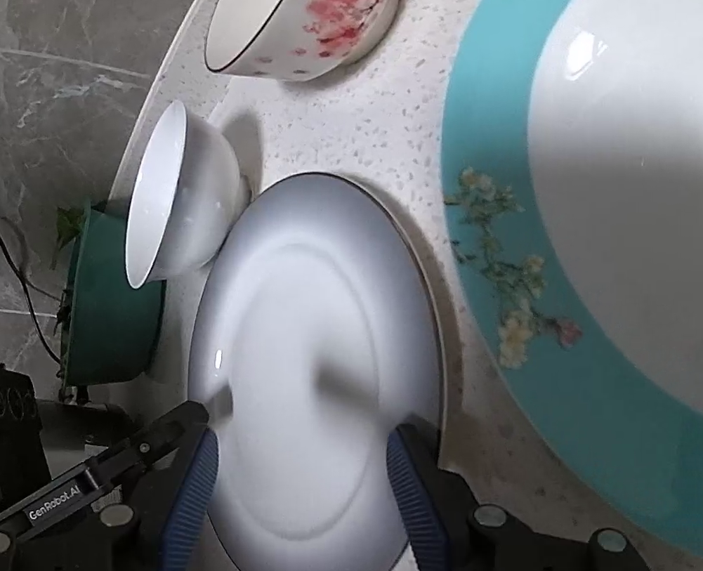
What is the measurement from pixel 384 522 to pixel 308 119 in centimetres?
18.1

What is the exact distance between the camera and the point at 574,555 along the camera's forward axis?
6.6cm

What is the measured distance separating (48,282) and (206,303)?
0.376 meters

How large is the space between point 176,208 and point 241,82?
150 mm

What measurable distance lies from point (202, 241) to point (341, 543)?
0.159 meters

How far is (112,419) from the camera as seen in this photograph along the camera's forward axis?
1.139ft

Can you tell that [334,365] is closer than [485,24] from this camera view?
No

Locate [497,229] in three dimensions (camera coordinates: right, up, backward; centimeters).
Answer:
(3.7, 1.5, -10.4)

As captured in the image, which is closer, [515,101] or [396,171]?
[515,101]

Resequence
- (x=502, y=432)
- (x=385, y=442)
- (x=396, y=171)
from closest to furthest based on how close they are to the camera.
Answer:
(x=502, y=432) < (x=385, y=442) < (x=396, y=171)

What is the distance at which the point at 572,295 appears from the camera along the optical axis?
0.092 meters

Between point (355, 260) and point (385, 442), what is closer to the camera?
point (385, 442)

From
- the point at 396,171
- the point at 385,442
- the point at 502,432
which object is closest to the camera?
the point at 502,432

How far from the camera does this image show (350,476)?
141 mm

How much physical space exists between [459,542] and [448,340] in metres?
0.062

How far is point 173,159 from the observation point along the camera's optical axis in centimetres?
24.9

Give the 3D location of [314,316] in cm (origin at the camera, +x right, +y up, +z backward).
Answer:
(-1.5, -1.3, -17.4)

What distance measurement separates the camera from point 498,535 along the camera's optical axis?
7.0cm

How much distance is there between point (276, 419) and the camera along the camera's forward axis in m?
0.185

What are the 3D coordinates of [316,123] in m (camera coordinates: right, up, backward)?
(-0.015, 0.078, -0.197)

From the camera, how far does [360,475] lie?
0.447ft

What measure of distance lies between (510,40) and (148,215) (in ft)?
0.780

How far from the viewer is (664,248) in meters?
0.078
